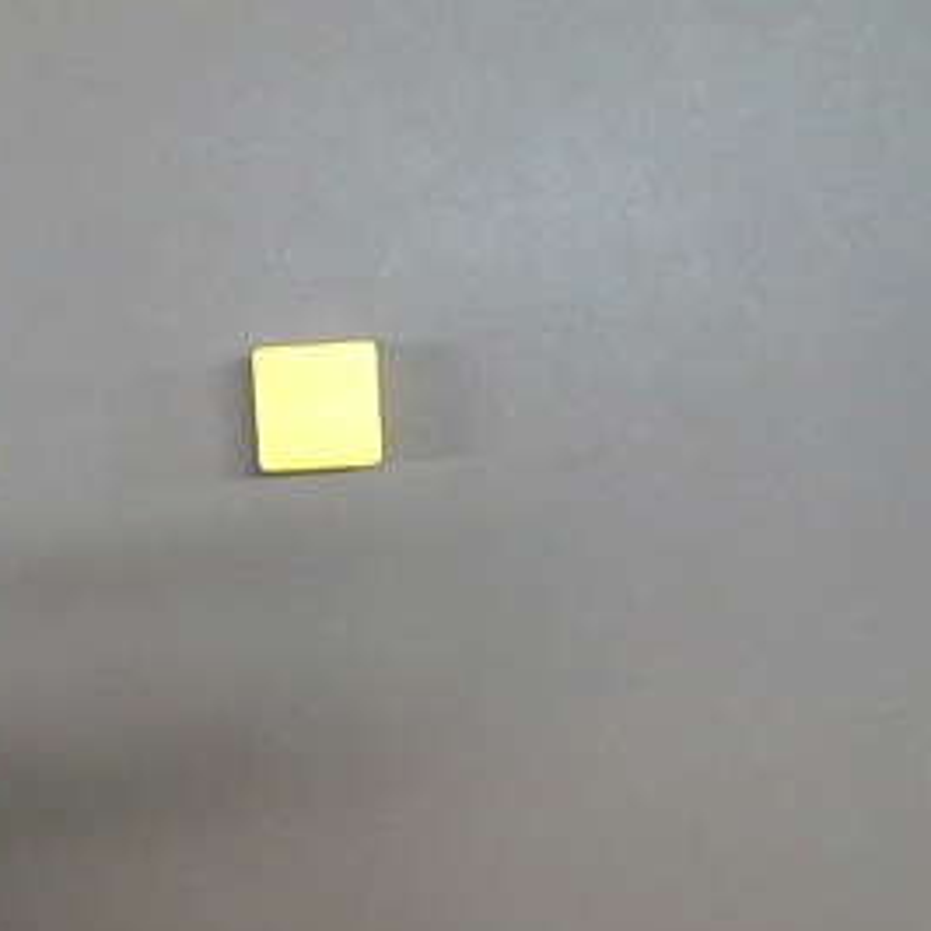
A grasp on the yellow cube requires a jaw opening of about 5.0 centimeters.
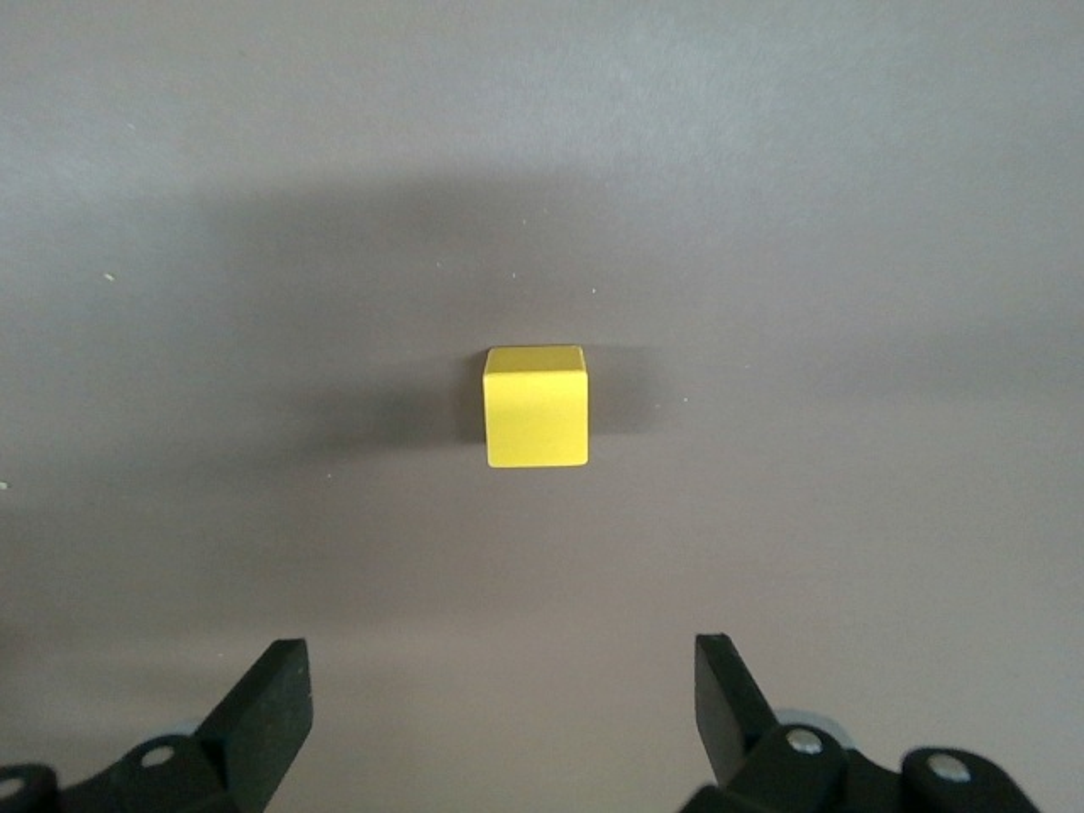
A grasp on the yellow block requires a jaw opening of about 4.9 centimeters.
